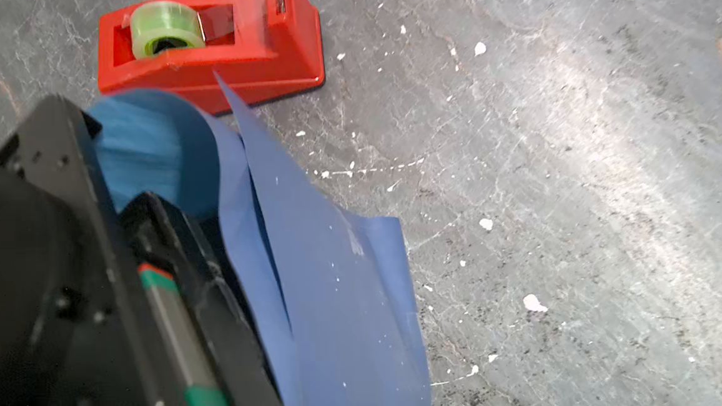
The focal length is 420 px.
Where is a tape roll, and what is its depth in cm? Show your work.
Position in the image: (167, 25)
Opposite edges: (131, 33), (199, 20)
Size in pixels = √((199 − 131)² + (33 − 20)²) = 69 px
Real size ≈ 4.5 cm
Depth = focal length × real size ÷ size in pixels = 420 × 4.5 ÷ 69 = 27.4 cm
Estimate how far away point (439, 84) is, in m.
0.288
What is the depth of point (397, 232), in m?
0.279
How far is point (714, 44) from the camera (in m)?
0.243
